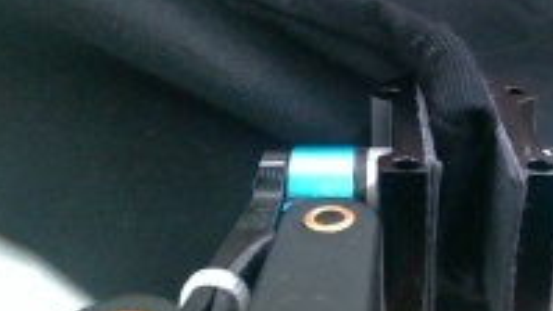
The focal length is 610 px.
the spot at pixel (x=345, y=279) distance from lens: 6.4 cm.
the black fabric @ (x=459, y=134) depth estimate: 9.8 cm.
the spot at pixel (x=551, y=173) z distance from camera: 7.6 cm.
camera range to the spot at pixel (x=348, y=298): 6.2 cm.
